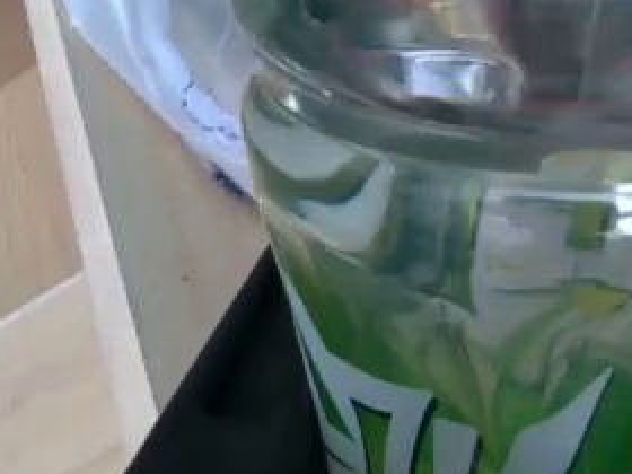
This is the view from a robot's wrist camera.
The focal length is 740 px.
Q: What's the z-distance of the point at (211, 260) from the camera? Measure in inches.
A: Its depth is about 17.5 inches.
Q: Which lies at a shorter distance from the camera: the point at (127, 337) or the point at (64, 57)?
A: The point at (127, 337) is closest.
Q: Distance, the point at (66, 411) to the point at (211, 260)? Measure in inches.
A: About 4.4 inches apart.
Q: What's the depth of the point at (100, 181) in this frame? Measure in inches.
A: Roughly 15.9 inches.
